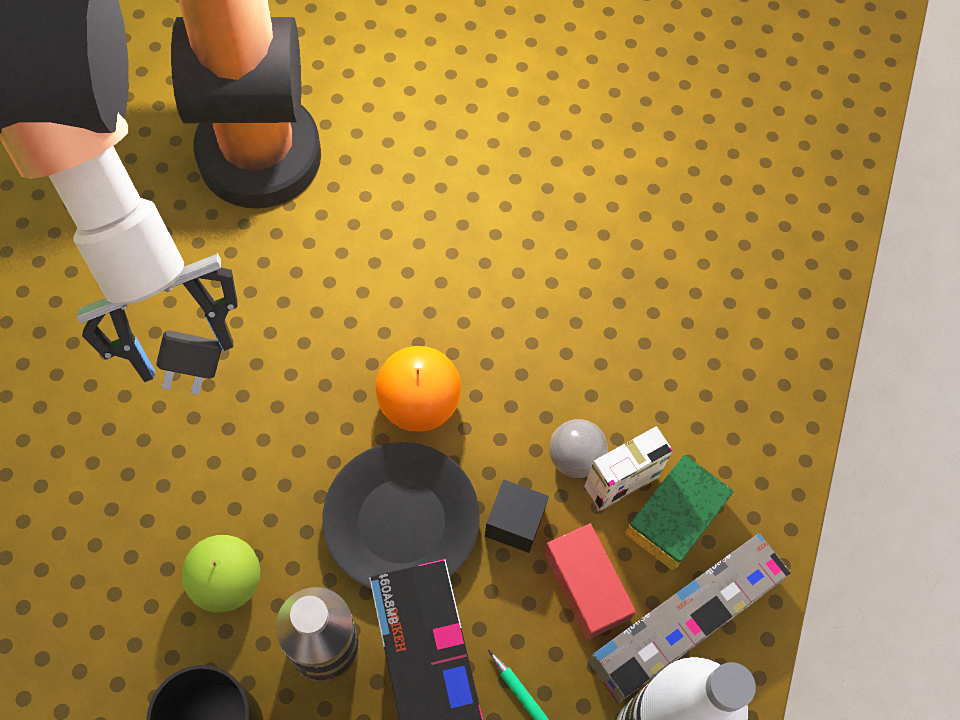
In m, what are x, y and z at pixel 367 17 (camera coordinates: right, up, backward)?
(-0.132, 0.401, -1.376)

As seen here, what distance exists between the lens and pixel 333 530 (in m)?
1.107

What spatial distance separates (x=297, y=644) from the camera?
3.171 ft

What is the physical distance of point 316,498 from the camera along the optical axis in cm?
113.7

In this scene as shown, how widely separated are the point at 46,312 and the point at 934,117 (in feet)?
5.566

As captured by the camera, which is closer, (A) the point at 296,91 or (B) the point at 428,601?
(B) the point at 428,601

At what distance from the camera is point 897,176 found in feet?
7.082

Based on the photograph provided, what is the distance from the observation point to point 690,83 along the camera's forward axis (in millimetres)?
1353

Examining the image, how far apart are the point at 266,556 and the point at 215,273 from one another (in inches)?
14.10

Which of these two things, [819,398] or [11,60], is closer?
[11,60]

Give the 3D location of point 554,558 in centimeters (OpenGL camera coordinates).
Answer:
(6.9, -18.3, -108.6)

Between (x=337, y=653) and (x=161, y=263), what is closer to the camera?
(x=161, y=263)

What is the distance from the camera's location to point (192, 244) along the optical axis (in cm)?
124.5

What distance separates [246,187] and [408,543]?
1.361ft

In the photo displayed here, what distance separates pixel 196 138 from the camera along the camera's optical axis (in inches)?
49.55

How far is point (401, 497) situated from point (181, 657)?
0.249 m

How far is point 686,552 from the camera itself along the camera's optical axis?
1.090 metres
